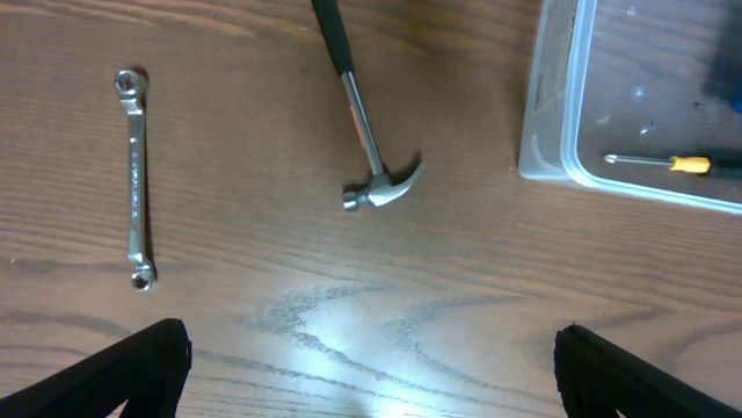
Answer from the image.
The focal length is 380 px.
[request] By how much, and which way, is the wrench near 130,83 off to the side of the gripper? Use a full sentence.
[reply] The left-right offset of the wrench near 130,83 with respect to the end effector is 18.7 cm to the left.
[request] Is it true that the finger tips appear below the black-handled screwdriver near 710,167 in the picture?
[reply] Yes.
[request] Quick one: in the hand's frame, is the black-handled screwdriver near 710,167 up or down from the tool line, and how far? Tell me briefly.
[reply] It's 2.4 cm down in the gripper's frame.
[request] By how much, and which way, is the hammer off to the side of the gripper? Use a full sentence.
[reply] The left-right offset of the hammer with respect to the end effector is 0.5 cm to the right.
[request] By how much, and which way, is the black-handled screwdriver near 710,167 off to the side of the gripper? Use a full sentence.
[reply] The left-right offset of the black-handled screwdriver near 710,167 with respect to the end effector is 25.7 cm to the right.
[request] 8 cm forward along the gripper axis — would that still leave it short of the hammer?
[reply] yes
